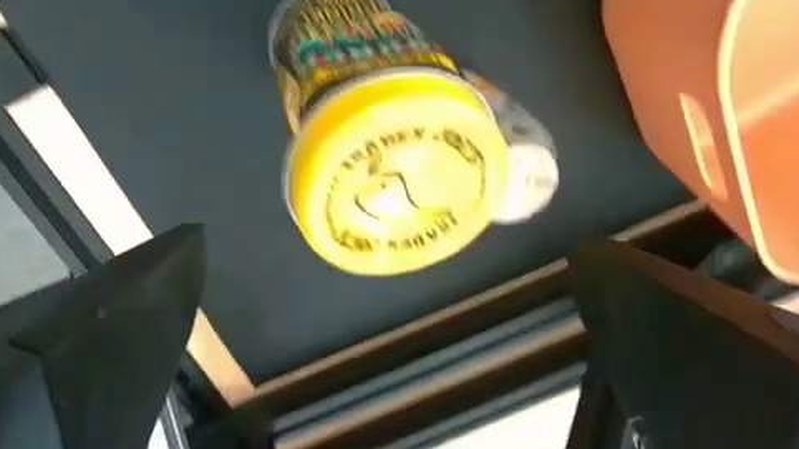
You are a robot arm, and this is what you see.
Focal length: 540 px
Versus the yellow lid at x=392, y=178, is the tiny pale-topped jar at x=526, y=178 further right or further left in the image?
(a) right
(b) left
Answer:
a
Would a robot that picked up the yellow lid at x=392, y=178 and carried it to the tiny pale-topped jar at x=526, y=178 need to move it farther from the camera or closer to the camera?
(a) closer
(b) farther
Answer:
b
